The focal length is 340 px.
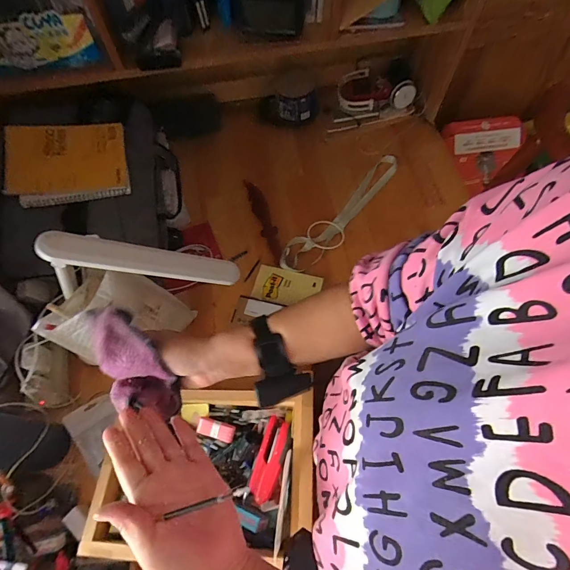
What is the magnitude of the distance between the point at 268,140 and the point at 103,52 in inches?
17.93

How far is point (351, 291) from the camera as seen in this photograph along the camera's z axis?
39.0cm

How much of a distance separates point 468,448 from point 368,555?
0.10m

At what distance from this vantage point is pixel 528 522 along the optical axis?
0.17m

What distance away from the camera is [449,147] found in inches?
39.88

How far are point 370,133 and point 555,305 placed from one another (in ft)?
3.00

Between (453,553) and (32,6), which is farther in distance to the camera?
(32,6)

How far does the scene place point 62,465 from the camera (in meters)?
0.64

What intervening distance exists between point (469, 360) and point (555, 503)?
2.94 inches

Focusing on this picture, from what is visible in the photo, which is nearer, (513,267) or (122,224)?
(513,267)

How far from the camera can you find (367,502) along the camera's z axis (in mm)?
228

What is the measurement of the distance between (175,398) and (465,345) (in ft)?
1.15

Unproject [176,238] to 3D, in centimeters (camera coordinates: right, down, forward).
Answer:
(-26.4, -11.2, 83.2)

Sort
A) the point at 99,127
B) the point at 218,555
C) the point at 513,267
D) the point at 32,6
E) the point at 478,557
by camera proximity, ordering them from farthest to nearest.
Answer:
1. the point at 99,127
2. the point at 32,6
3. the point at 218,555
4. the point at 513,267
5. the point at 478,557

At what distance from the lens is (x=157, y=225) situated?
2.503ft

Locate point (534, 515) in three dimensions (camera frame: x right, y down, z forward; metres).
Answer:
(0.122, 0.112, 0.167)

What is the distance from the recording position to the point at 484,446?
18.6 centimetres

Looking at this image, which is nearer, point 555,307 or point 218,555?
point 555,307

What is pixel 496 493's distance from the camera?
17.7 cm

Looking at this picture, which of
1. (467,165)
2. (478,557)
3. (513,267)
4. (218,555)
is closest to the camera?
(478,557)

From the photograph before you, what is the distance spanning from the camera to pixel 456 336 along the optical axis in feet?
0.72

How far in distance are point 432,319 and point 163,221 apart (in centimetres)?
67.4

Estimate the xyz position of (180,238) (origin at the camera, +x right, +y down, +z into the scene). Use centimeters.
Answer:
(-26.0, -11.5, 85.4)
